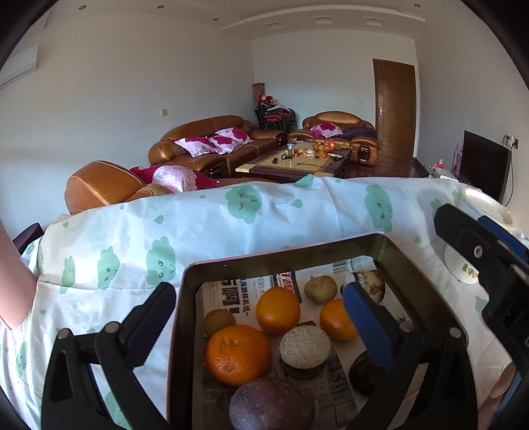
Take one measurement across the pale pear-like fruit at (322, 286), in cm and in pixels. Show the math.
True span ~ 3.0 cm
Edges: (306, 296), (335, 280)
Span in pixels = sqrt((335 - 306)**2 + (296 - 280)**2) = 33 px
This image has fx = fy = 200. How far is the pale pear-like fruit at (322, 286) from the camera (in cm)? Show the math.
Distance = focal length * true span / span in pixels = 200 * 3.0 / 33 = 18.2 cm
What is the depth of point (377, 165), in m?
2.958
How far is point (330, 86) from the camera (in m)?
3.182
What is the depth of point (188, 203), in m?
0.245
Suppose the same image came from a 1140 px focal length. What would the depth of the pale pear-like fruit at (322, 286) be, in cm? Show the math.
Distance = focal length * true span / span in pixels = 1140 * 3.0 / 33 = 103.6 cm
